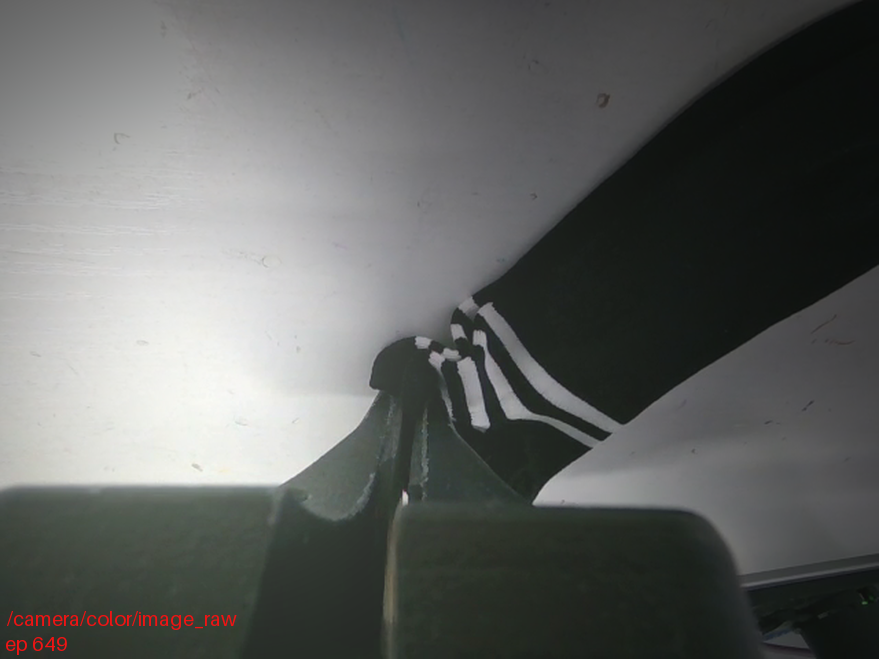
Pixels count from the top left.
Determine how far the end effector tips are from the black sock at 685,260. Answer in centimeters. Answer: 7.9
